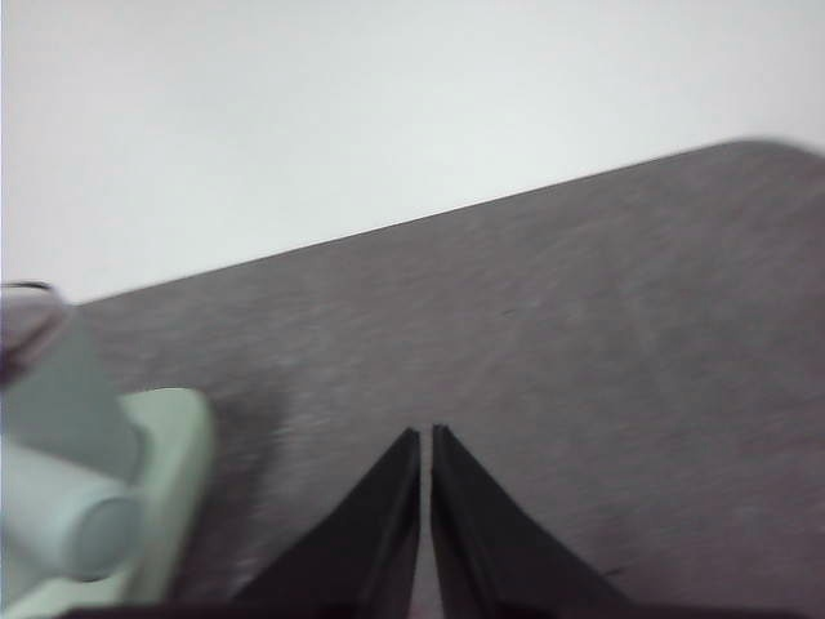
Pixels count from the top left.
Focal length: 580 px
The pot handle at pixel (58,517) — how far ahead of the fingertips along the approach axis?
It's 0.04 m.

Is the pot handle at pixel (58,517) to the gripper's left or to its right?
Left, as far as I can tell.

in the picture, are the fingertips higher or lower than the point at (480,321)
The fingertips are lower in the picture.

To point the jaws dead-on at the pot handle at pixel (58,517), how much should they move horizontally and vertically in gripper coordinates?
Go 0.11 m to the left and 0.05 m down.

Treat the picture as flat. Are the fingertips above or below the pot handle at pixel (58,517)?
The fingertips appear above the pot handle at pixel (58,517) in the picture.

